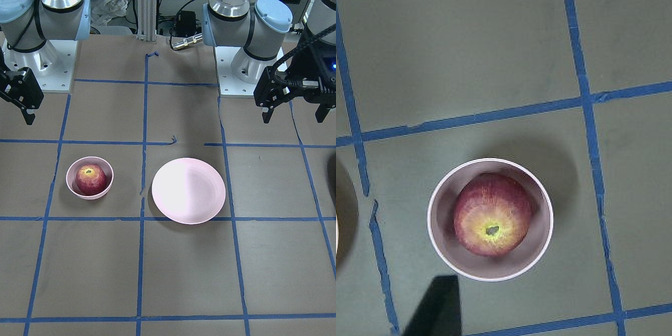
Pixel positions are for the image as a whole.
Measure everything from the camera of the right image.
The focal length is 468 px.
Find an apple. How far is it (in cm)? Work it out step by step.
Location: (491, 216)
Edge pixels: (484, 256), (501, 174)
Span in pixels = sqrt((501 - 484)^2 + (256 - 174)^2) = 84 px
Actual span ≈ 7.9 cm
Depth = focal length * actual span / span in pixels = 468 * 7.9 / 84 = 44.0 cm
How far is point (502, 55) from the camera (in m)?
0.48
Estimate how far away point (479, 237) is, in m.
0.43
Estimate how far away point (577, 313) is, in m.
0.51
